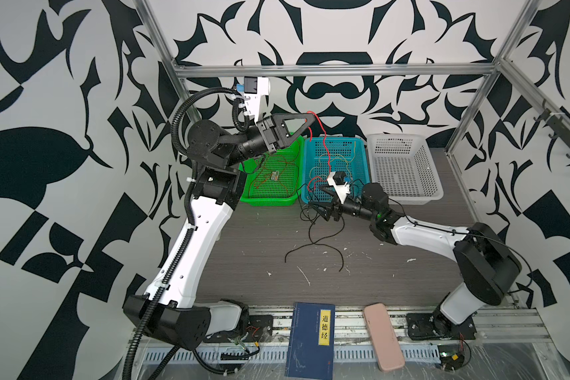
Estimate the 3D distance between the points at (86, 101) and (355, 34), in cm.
80.2
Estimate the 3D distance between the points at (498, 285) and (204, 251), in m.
0.529
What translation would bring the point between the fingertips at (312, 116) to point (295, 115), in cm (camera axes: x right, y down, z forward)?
-3.2, 0.0, -1.0
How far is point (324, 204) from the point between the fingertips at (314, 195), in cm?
7.9
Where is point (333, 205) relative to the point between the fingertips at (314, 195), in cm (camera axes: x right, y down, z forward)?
5.8, 2.3, -6.9
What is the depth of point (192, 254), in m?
0.418
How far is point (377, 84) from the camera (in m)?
1.036
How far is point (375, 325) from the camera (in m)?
0.735
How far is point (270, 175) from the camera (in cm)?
113.7
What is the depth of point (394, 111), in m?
1.138
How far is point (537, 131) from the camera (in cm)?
79.3
